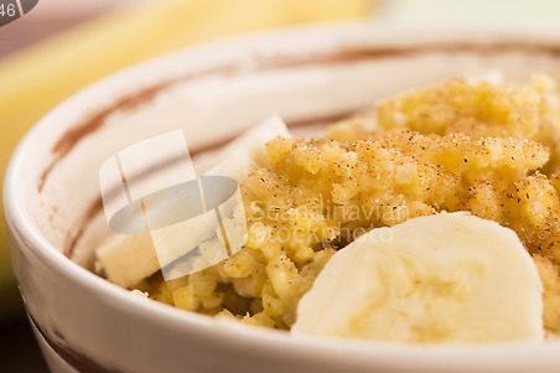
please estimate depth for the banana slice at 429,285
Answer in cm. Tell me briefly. It's roughly 15 cm from the lens.
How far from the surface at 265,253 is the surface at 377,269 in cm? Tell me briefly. ~2 cm
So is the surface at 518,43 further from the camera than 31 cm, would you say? No.
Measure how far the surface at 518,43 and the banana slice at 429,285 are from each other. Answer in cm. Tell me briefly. Straight line: 9 cm.
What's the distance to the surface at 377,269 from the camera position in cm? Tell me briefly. 15 cm.
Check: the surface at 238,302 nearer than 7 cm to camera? No.
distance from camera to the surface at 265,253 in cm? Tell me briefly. Close to 16 cm.
